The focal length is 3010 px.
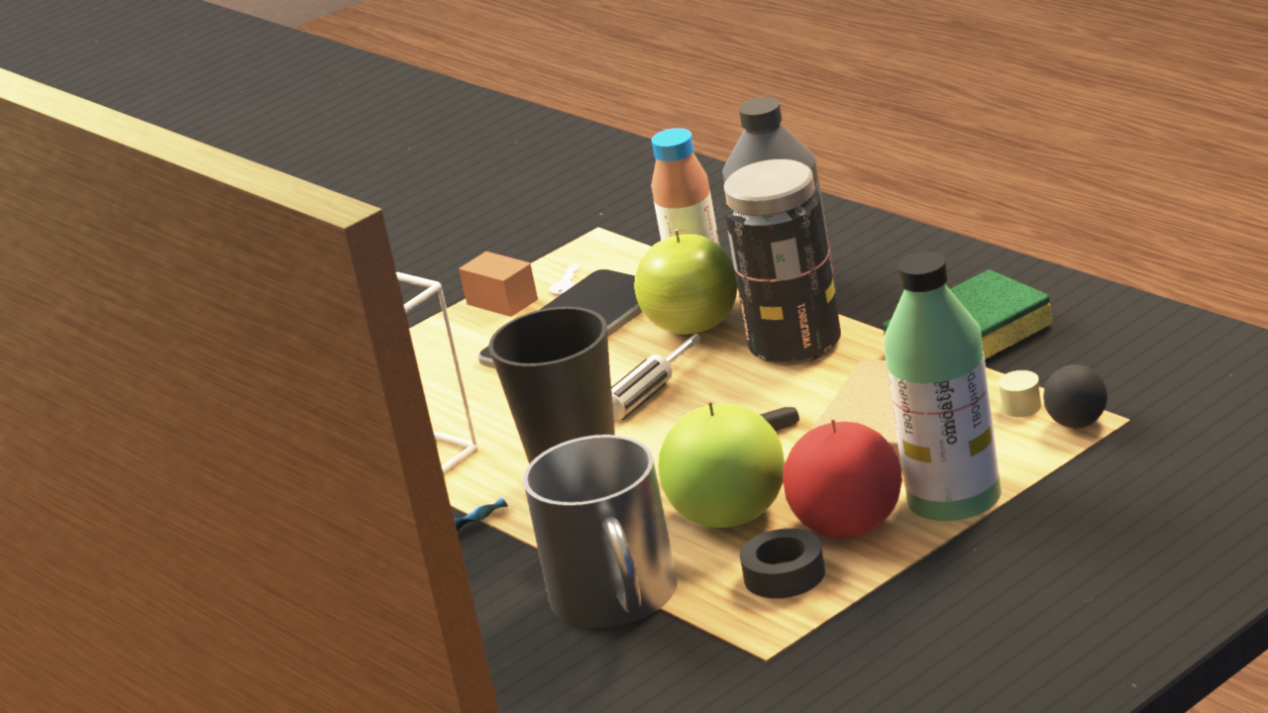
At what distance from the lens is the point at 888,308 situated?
2.224 meters

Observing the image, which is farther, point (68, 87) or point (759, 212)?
point (68, 87)

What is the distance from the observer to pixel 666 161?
2.255 metres

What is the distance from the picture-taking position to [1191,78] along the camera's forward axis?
4.046m

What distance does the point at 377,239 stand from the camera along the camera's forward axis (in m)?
1.266

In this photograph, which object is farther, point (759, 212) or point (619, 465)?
point (759, 212)

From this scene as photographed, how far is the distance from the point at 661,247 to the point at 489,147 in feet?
1.405

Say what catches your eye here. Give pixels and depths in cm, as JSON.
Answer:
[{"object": "key", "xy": [565, 281], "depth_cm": 234.4}, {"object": "ball", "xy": [1075, 396], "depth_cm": 199.9}]

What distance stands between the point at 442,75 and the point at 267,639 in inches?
52.48

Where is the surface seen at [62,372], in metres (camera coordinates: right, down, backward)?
(-0.293, 0.008, -1.544)

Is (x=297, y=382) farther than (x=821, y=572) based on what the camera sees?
No

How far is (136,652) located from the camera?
163.7cm

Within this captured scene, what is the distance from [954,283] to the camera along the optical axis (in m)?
2.241

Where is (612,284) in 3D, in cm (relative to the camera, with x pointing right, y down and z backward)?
(-1.6, -5.5, -231.3)

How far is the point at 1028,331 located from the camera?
2.143 metres

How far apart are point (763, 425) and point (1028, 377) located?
0.675ft

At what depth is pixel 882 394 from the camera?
2068mm

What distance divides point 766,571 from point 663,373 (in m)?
0.295
